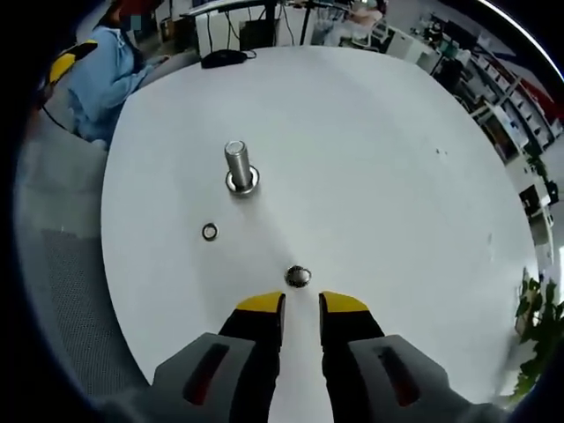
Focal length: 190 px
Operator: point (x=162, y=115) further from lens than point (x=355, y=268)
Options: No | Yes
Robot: Yes
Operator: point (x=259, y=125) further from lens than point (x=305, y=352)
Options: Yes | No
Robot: Yes
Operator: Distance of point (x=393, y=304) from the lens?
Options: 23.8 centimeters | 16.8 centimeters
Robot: 16.8 centimeters
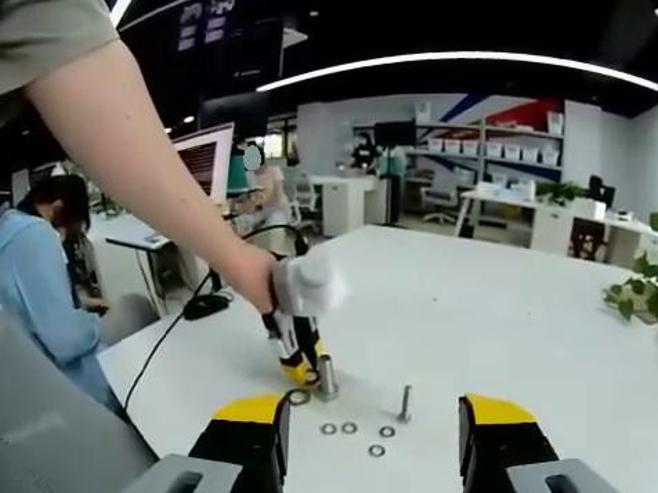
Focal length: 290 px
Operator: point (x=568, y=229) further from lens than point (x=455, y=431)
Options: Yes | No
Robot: Yes
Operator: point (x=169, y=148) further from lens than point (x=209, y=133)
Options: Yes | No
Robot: No
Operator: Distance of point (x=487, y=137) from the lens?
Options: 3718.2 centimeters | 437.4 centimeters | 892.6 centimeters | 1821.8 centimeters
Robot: 437.4 centimeters
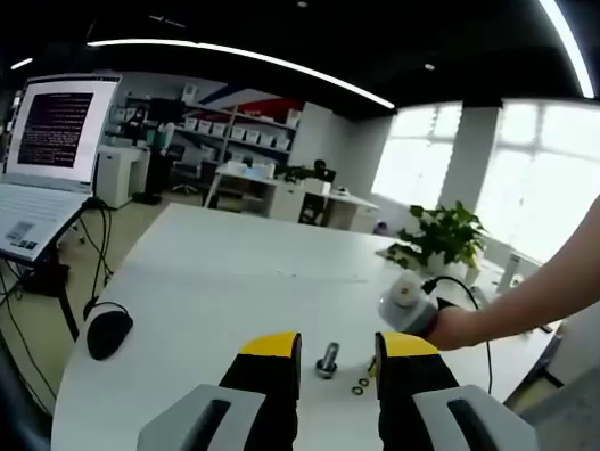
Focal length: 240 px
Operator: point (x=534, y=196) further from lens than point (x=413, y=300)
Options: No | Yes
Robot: Yes
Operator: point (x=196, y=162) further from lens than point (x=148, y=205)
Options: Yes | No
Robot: Yes
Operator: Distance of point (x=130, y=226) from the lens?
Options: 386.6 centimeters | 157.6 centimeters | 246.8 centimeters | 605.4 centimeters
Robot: 246.8 centimeters
